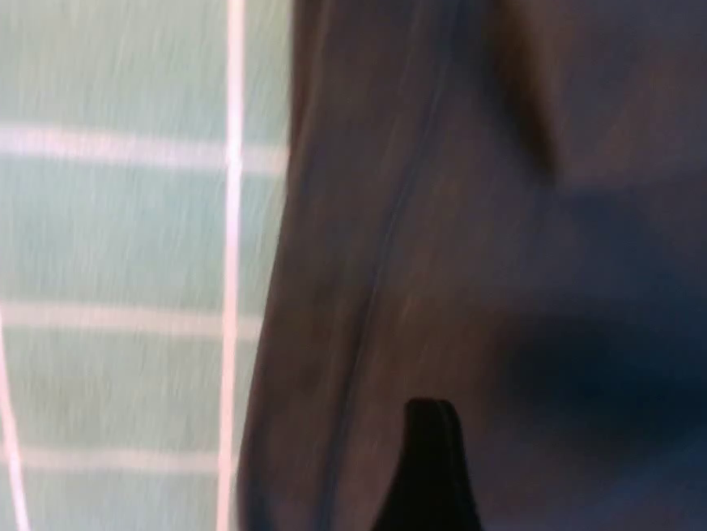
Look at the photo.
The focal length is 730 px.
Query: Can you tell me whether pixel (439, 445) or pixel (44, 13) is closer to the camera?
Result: pixel (439, 445)
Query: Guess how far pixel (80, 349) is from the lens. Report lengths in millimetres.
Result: 155 millimeters
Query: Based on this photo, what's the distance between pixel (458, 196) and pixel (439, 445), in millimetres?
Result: 58 millimeters
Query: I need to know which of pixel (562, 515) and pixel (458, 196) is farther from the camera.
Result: pixel (562, 515)
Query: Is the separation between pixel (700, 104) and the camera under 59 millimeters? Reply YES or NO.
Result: NO
